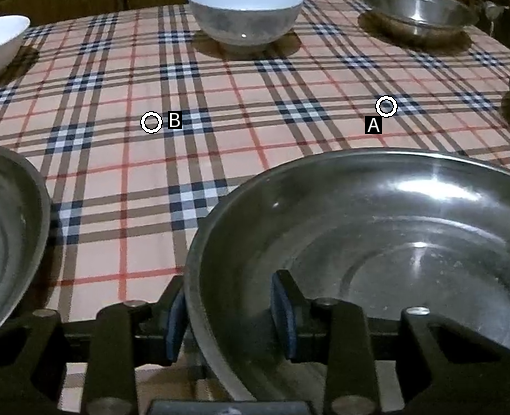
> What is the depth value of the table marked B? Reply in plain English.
Roughly 13.6 inches.
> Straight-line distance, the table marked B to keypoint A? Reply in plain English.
Around 8.6 inches.
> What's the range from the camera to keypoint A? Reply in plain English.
The depth is 14.7 inches.
